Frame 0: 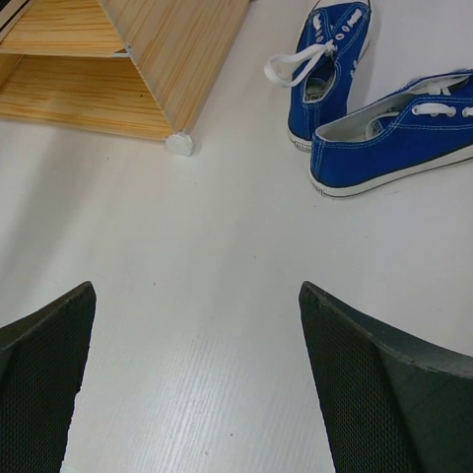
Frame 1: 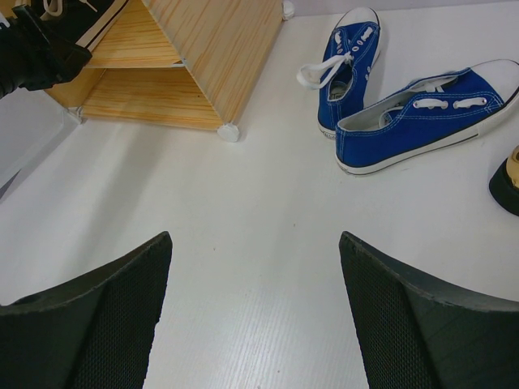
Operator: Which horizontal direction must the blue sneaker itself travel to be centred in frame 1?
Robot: left
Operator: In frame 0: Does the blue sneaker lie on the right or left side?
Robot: right
